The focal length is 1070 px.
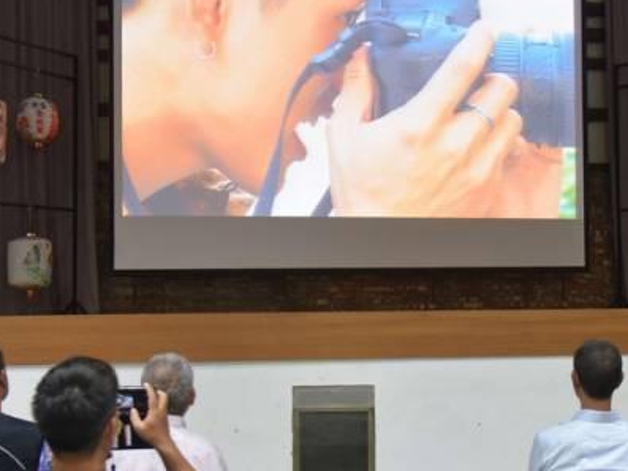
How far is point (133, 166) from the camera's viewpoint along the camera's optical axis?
6.80 meters

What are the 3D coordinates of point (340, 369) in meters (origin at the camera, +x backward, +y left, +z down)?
(-4.93, -0.12, 0.62)

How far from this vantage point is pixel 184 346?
193 inches

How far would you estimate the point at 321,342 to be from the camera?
4.93 m

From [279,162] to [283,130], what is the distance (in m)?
0.20

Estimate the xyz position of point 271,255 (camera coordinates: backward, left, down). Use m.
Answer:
(-6.92, 0.27, 0.13)

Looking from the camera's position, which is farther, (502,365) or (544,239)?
(544,239)

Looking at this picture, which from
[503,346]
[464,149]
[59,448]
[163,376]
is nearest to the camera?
[59,448]

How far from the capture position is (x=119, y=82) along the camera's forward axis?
679 cm

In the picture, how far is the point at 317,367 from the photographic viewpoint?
4940 mm

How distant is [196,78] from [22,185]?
136 cm

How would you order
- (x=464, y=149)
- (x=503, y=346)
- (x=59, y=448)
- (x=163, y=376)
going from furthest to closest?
(x=464, y=149) → (x=503, y=346) → (x=163, y=376) → (x=59, y=448)

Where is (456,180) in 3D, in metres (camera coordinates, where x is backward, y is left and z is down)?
(-6.82, -0.91, -0.35)

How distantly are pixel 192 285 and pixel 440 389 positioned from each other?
2760 millimetres

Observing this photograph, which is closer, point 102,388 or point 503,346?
point 102,388

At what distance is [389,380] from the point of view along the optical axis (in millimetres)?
4914

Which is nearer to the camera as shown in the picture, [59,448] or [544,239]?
[59,448]

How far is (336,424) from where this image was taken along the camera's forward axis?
192 inches

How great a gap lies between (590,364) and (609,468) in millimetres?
282

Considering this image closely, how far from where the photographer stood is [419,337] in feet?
16.2

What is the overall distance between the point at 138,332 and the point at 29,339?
47 centimetres

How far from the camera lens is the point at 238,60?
6.83 metres

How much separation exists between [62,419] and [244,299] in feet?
17.9
